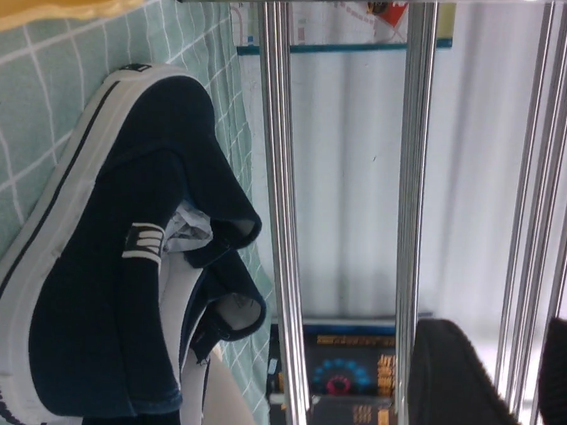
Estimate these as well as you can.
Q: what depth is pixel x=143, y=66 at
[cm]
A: 37.3 centimetres
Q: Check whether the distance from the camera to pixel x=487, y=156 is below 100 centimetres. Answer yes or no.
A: yes
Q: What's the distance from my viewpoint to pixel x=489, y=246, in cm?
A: 77.3 centimetres
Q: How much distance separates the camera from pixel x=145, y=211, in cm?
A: 25.1 centimetres
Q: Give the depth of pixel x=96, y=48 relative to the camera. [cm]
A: 32.4 centimetres
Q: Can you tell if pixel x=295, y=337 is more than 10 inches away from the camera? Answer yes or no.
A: yes
